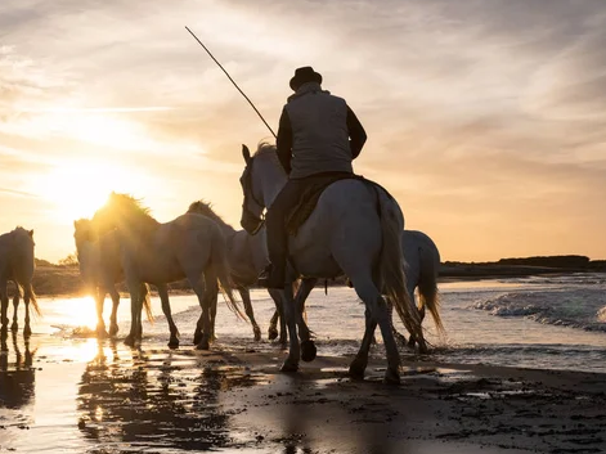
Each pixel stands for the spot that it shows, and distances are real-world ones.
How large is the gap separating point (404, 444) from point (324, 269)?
417cm

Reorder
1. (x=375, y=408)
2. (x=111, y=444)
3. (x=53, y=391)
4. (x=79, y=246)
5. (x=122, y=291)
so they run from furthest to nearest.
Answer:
(x=122, y=291)
(x=79, y=246)
(x=53, y=391)
(x=375, y=408)
(x=111, y=444)

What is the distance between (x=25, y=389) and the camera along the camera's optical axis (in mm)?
8656

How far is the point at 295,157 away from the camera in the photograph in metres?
9.68

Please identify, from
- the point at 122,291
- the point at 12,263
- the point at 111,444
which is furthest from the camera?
the point at 122,291

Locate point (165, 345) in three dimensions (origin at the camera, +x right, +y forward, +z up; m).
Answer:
(-2.41, 15.22, -2.07)

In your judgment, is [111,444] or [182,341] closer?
[111,444]

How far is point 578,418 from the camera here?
6.39 metres

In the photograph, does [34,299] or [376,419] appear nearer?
[376,419]

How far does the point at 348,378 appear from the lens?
9425mm

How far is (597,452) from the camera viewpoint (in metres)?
5.10

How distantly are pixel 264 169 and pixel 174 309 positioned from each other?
1987cm

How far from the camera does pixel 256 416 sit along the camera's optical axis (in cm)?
682

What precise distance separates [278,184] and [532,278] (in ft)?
229

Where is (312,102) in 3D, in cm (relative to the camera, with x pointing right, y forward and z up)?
(10, 962, 137)

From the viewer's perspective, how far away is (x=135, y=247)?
15369 mm

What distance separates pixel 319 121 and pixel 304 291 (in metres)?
2.31

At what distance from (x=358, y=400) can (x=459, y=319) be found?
555 inches

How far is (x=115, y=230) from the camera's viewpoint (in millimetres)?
16502

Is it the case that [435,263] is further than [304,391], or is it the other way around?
[435,263]

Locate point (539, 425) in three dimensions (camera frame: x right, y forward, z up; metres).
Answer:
(1.65, 6.14, -1.38)

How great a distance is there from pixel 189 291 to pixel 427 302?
1464 inches

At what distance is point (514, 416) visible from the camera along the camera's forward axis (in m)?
6.57
